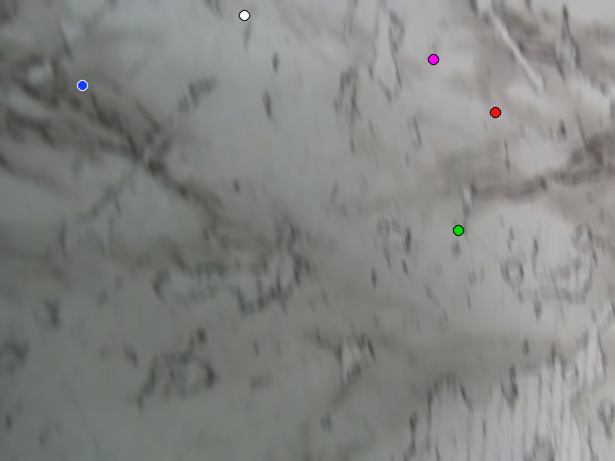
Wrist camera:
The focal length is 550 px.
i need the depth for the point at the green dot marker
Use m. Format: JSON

{"estimate_m": 0.137}

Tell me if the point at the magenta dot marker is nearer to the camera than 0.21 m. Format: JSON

{"estimate": true}

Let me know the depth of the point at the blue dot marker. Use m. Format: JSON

{"estimate_m": 0.137}

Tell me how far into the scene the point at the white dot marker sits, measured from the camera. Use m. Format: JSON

{"estimate_m": 0.140}

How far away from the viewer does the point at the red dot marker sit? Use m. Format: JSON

{"estimate_m": 0.141}

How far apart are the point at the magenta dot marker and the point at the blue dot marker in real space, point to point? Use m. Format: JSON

{"estimate_m": 0.077}

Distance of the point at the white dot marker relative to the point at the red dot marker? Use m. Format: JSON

{"estimate_m": 0.062}

